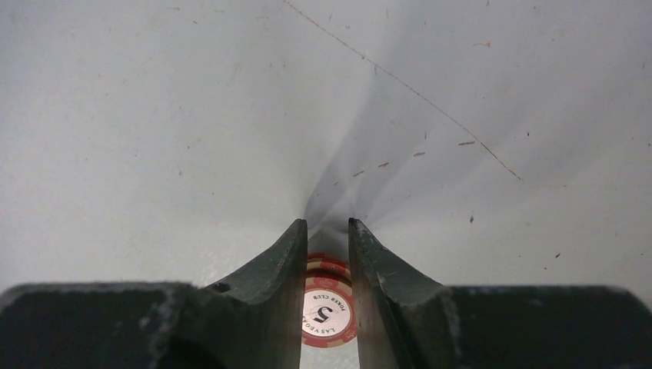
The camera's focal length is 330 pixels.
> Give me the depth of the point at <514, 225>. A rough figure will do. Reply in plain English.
6 inches, roughly.
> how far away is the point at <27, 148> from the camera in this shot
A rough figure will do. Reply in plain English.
Its depth is about 6 inches.
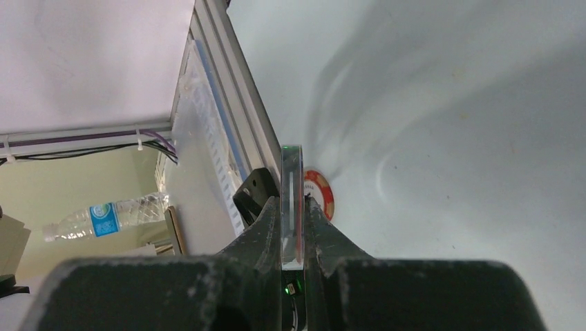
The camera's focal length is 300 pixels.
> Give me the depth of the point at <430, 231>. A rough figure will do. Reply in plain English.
5 inches, roughly.
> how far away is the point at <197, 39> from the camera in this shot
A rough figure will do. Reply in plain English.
Its depth is about 13 inches.
